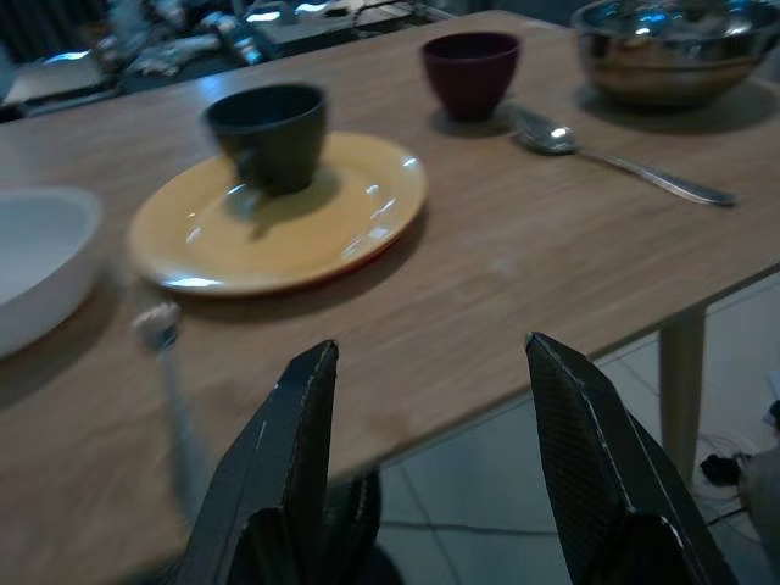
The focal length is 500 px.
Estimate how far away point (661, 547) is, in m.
0.065
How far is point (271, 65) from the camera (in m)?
0.724
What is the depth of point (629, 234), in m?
0.300
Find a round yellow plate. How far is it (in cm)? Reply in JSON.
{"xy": [277, 212], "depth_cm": 35.5}
